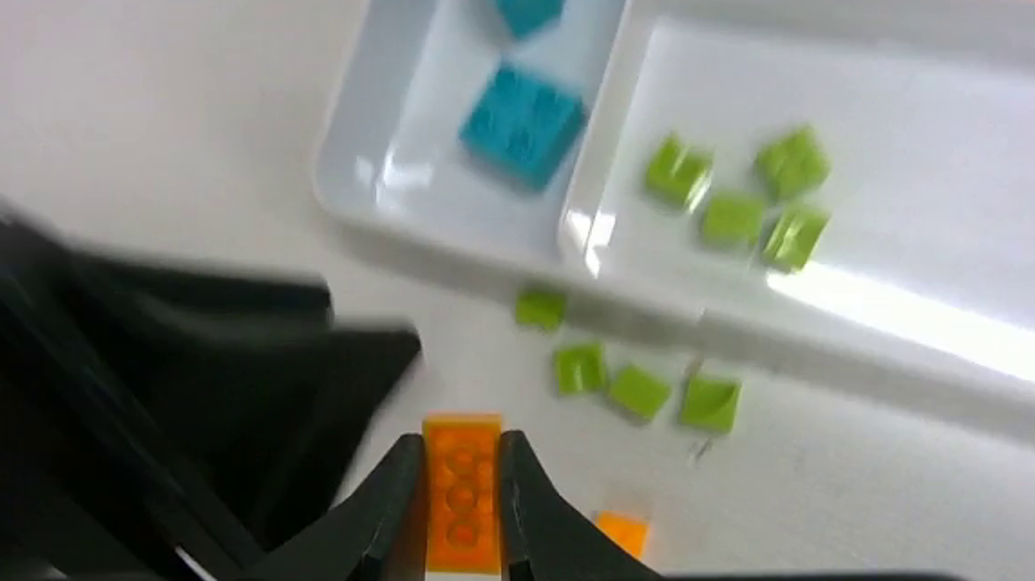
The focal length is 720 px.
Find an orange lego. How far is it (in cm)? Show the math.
Position in the image: (460, 440)
Endpoints: (462, 415), (462, 571)
Span in the image = 571 - 415 = 156 px
Actual span: about 3.1 cm
Distance from the camera = focal length * actual span / span in the image = 720 * 3.1 / 156 = 14.3 cm
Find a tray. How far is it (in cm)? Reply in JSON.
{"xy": [930, 87], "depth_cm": 21.5}
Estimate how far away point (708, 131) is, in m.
0.234
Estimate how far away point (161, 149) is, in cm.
31.0
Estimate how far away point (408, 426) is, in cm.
26.4
